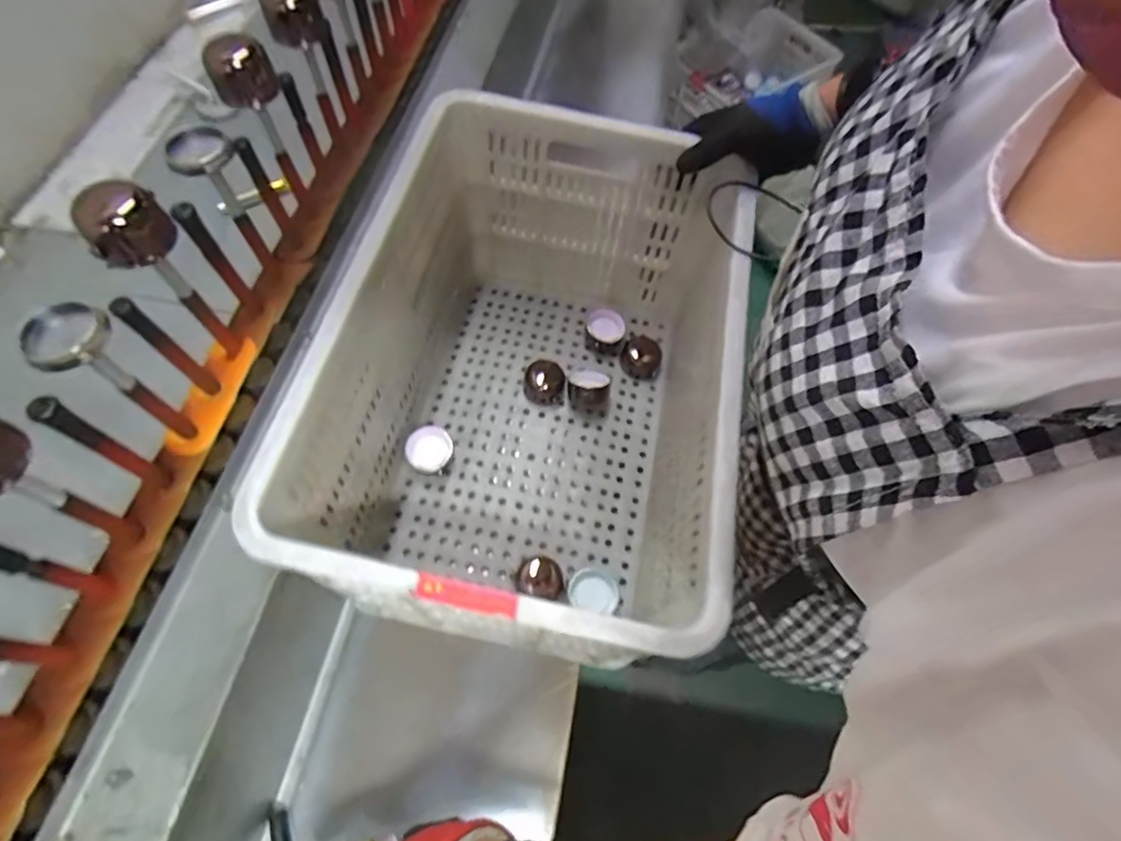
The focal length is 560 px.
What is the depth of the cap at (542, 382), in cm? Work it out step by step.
Opposite edges: (544, 359), (544, 406)
True size ≈ 6.5 cm
Size in the image = 406 - 359 = 47 px
Depth = focal length × true size / size in the image = 560 × 6.5 / 47 = 77.4 cm
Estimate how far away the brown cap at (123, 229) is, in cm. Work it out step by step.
Opposite edges: (73, 223), (175, 223)
True size ≈ 7.9 cm
Size in the image = 175 - 73 = 102 px
Depth = focal length × true size / size in the image = 560 × 7.9 / 102 = 43.4 cm
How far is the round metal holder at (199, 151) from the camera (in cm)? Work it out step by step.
Opposite edges: (164, 151), (234, 151)
True size ≈ 6.3 cm
Size in the image = 234 - 164 = 70 px
Depth = focal length × true size / size in the image = 560 × 6.3 / 70 = 50.4 cm
